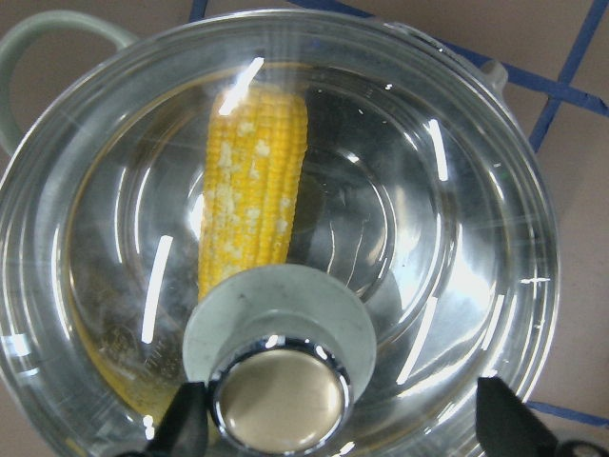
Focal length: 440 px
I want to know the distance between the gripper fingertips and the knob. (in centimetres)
3.1
